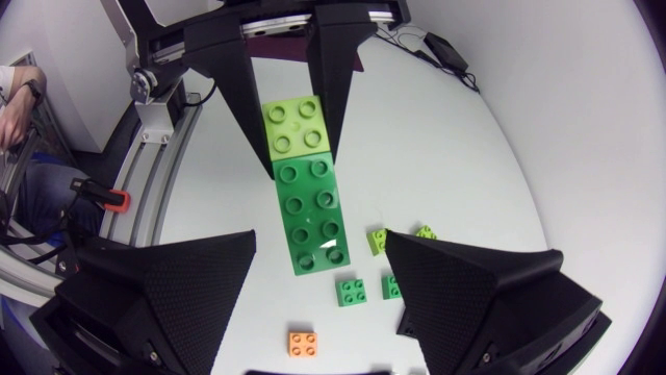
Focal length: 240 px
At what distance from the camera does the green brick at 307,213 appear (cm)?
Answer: Roughly 12.0cm from the viewpoint.
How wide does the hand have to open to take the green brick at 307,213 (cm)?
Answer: Roughly 3.0cm.
